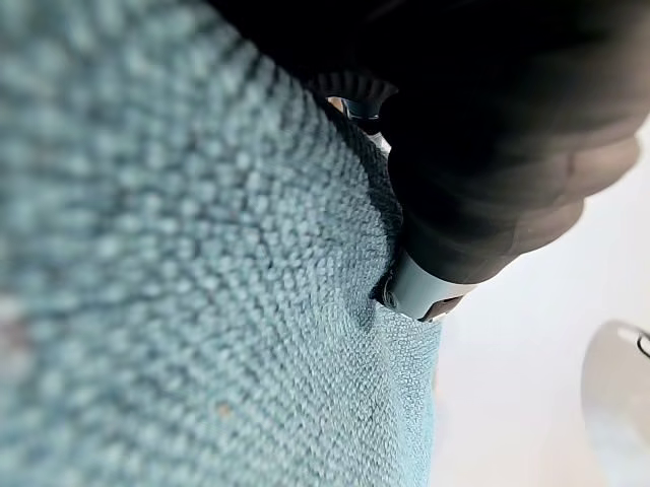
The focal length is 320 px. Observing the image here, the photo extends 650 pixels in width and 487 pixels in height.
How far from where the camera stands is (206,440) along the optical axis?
53 mm

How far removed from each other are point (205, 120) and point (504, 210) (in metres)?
0.054

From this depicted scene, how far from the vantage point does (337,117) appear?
69mm

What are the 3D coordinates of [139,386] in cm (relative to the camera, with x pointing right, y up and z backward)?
(-2.7, -1.7, -4.5)

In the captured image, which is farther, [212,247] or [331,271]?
[331,271]

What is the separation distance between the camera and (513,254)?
71 mm

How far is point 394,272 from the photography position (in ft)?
0.301

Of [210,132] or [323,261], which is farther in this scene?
[323,261]

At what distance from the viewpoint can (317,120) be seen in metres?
0.063

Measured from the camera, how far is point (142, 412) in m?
0.045

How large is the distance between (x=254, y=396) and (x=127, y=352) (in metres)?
0.028

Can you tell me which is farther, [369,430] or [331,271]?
[369,430]

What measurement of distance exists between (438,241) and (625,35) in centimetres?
4.3

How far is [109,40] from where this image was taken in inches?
1.52

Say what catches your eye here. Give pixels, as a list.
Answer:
- teal cloth (174, 305)

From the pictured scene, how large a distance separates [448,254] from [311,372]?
45 mm

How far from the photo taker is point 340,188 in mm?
73

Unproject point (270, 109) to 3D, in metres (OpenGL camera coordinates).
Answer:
(-0.010, 0.026, -0.054)
